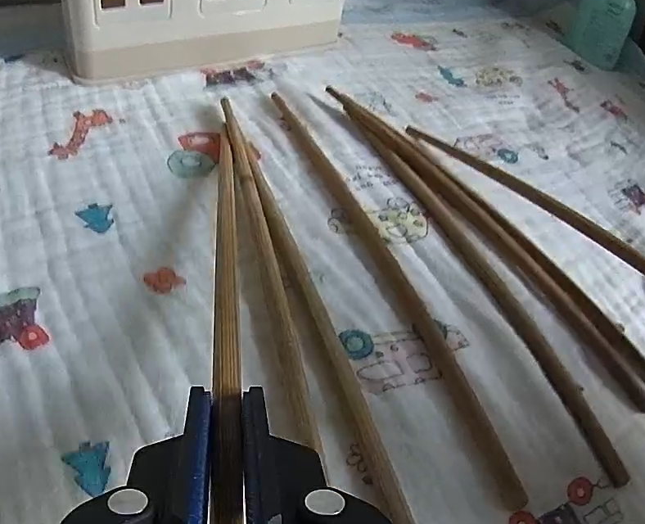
farther target (pixel (257, 420), pixel (159, 266)):
pixel (159, 266)
3D distance between pixel (331, 108) and pixel (159, 266) (cm):
15
straight-line distance pixel (257, 420) to pixel (525, 387) (cm):
13
pixel (331, 108) depth (cm):
28
Euclidean pixel (336, 92)–pixel (564, 314) (cm):
17
